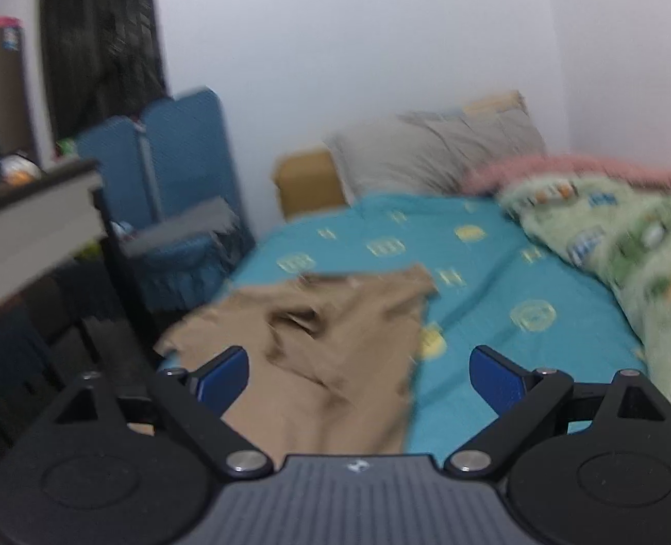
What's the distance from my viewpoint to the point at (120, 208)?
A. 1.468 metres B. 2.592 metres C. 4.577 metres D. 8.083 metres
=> A
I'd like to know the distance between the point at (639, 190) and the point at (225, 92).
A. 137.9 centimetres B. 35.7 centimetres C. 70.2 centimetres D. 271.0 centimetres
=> A
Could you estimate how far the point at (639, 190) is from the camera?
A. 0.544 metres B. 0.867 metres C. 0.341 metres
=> A
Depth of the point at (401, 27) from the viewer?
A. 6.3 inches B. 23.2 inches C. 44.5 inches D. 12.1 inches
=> C
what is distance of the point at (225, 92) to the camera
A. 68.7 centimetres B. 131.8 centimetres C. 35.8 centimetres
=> B
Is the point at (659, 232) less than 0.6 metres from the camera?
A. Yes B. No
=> A
